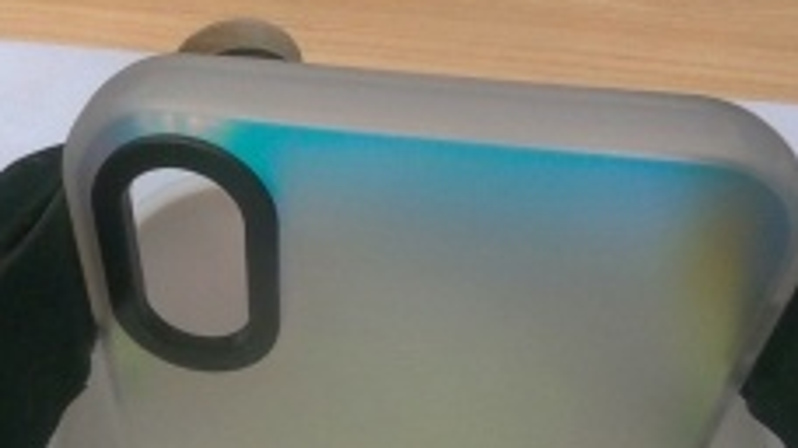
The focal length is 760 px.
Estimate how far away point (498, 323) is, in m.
0.075
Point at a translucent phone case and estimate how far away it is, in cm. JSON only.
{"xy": [439, 400], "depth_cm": 8.1}
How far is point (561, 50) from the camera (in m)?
0.286
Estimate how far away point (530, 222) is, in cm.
6.9
